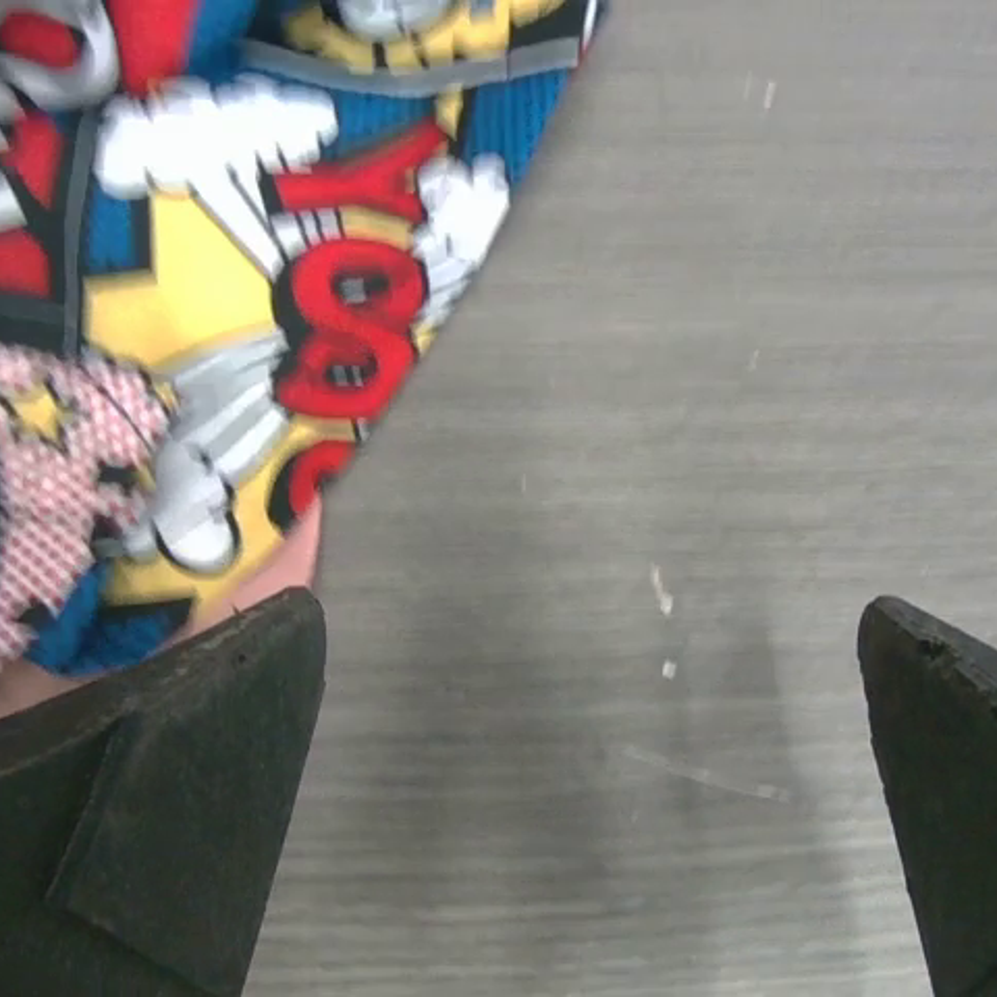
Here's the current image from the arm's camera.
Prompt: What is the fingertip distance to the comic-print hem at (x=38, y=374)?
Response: That's about 4.9in.

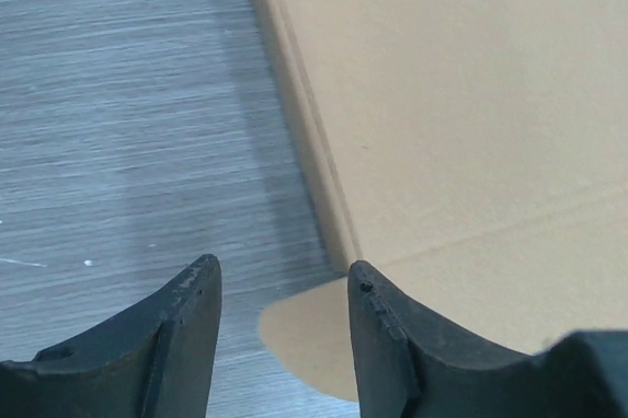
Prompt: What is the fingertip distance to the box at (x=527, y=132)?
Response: That's about 5.6in.

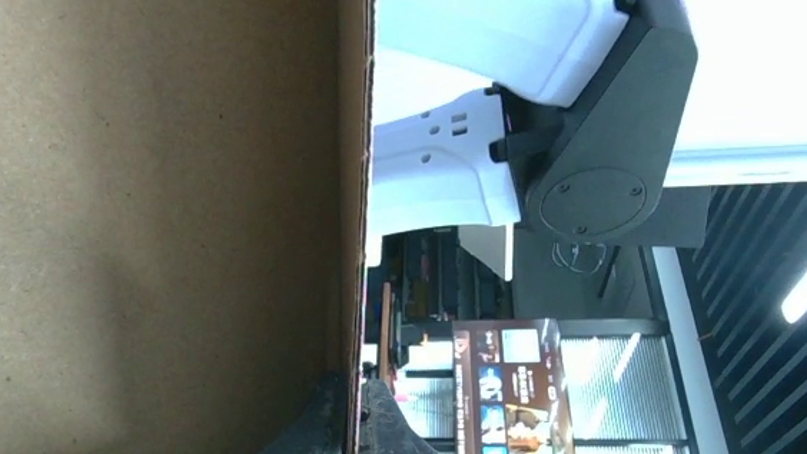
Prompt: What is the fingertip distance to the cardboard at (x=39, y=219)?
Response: That's about 3.0in.

